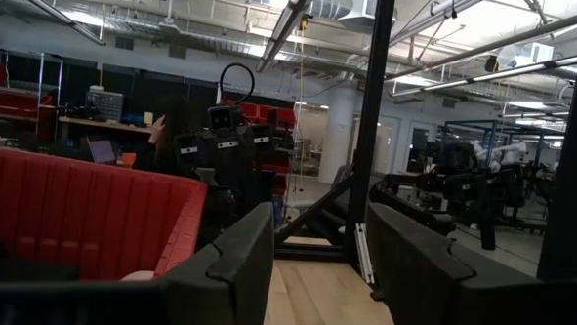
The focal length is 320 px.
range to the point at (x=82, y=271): 54.6 centimeters
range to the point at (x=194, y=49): 480.7 centimeters
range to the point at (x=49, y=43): 437.5 centimeters
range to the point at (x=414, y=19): 372.7 centimeters
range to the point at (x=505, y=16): 348.9 centimeters
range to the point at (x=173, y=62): 472.8 centimeters
